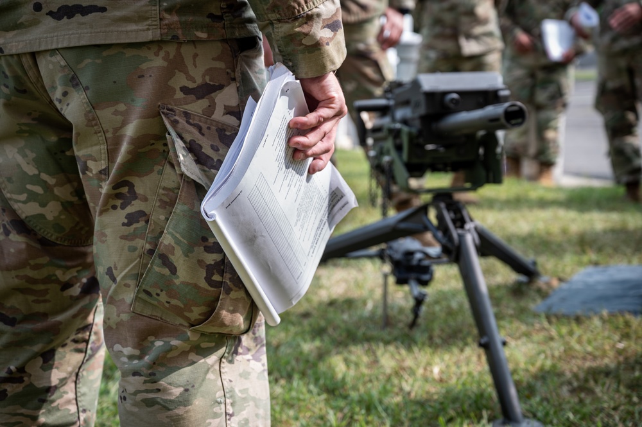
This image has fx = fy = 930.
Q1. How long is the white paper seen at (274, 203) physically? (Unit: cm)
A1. 27.0 centimeters

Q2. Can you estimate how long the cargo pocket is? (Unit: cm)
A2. 23.0 centimeters

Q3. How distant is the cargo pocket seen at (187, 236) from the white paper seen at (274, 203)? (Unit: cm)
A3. 9.7 centimeters

